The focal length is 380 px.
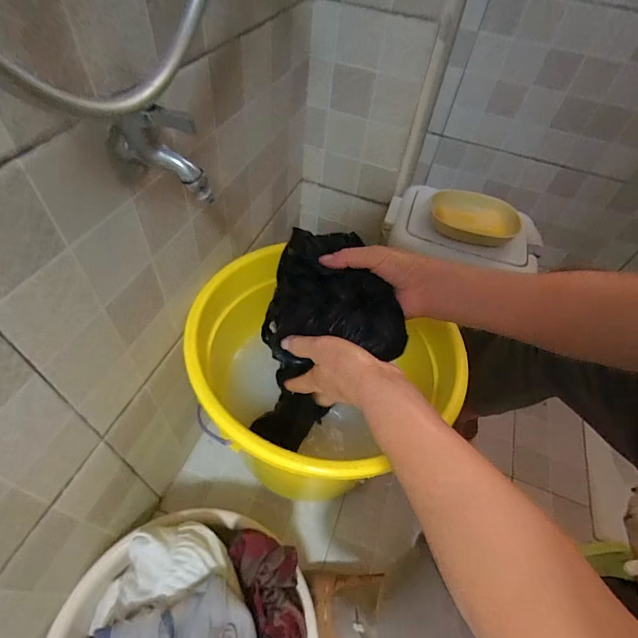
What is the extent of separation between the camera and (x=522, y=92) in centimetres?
83.1

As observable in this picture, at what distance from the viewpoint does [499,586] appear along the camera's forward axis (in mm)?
196

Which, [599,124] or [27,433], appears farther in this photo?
[599,124]

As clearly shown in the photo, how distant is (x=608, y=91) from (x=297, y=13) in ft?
2.275

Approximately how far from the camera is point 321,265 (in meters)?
0.374

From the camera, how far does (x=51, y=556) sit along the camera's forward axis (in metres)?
0.413

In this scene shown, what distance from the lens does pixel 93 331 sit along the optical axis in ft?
1.172

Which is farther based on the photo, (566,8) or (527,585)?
(566,8)

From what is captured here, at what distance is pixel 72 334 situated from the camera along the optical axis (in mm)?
333

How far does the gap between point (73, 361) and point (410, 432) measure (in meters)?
0.304

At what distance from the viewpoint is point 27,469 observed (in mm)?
338

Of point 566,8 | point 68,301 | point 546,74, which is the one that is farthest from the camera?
point 546,74

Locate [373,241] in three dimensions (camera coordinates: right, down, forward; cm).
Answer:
(12.1, -17.2, 83.1)

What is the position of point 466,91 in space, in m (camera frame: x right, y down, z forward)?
(0.342, -0.529, 0.878)

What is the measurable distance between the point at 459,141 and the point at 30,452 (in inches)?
40.96

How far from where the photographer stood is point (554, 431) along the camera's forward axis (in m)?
0.805

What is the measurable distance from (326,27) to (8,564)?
29.41 inches

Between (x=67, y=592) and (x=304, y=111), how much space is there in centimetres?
76.4

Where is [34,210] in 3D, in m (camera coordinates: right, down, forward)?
(-0.199, -0.076, 0.264)

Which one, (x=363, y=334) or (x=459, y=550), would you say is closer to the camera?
(x=459, y=550)

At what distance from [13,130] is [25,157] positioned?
0.016 meters

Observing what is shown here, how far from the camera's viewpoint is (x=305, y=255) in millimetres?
375

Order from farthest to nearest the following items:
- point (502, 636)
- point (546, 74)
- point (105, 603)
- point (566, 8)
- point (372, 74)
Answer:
1. point (546, 74)
2. point (566, 8)
3. point (372, 74)
4. point (105, 603)
5. point (502, 636)
